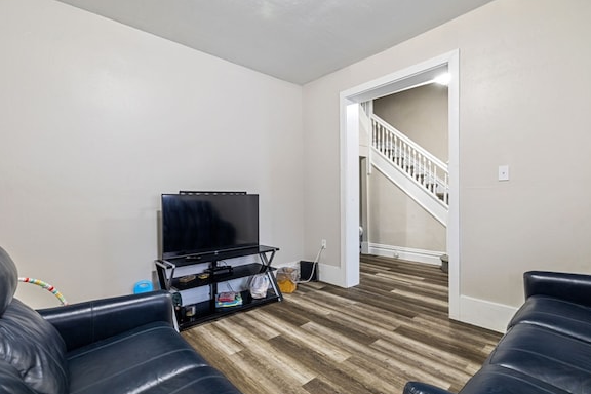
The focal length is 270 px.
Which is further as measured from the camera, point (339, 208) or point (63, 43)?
point (339, 208)

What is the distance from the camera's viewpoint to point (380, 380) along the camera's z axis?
64.6 inches

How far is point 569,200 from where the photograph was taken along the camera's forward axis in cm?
197

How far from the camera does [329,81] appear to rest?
3.58m

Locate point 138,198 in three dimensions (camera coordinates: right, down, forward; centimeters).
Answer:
(-147, 2, 252)

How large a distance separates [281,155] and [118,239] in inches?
82.4

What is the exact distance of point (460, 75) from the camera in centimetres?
246

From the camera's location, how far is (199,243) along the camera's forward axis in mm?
2599

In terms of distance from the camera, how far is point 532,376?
0.99 metres

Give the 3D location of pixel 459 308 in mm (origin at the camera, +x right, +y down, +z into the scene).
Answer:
(1461, 997, 2439)

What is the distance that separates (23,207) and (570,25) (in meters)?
4.17

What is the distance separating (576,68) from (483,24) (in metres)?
0.78

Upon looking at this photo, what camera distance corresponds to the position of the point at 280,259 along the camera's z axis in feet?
11.9

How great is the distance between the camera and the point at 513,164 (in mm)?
2199

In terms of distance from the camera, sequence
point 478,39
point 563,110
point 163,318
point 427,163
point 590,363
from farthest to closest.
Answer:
point 427,163 → point 478,39 → point 563,110 → point 163,318 → point 590,363

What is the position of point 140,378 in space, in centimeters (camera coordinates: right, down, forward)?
(-59, 69, 102)

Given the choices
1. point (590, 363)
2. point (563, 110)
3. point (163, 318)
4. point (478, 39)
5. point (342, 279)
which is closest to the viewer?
point (590, 363)

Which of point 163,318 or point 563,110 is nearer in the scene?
point 163,318

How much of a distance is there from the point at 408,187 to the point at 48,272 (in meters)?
4.90

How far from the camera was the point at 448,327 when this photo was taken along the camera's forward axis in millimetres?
2303

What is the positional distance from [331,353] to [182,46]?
3152 millimetres

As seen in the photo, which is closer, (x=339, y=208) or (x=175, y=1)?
(x=175, y=1)

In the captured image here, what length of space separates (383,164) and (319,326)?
12.2 ft
